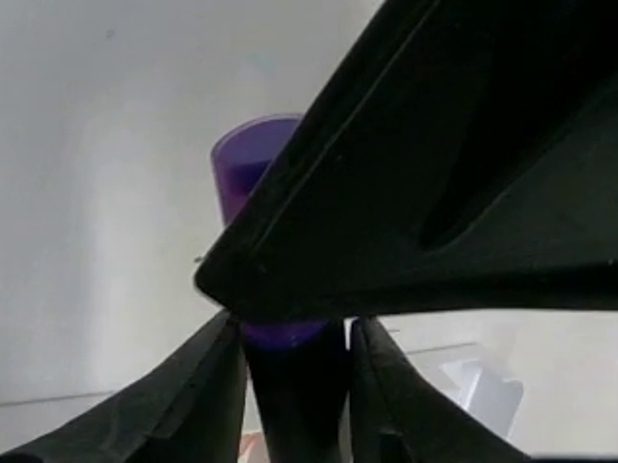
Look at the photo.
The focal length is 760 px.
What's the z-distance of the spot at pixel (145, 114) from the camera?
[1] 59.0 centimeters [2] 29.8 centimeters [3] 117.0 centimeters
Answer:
[2] 29.8 centimeters
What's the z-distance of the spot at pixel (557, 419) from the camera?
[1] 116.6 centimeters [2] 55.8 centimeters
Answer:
[2] 55.8 centimeters
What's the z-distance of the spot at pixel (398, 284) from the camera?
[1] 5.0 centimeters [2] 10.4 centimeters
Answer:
[2] 10.4 centimeters
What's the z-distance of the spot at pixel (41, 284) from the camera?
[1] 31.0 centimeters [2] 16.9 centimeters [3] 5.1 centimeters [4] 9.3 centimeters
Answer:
[1] 31.0 centimeters
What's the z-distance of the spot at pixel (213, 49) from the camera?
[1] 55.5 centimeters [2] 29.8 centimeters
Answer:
[2] 29.8 centimeters
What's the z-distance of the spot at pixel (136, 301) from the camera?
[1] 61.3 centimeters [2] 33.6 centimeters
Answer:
[2] 33.6 centimeters
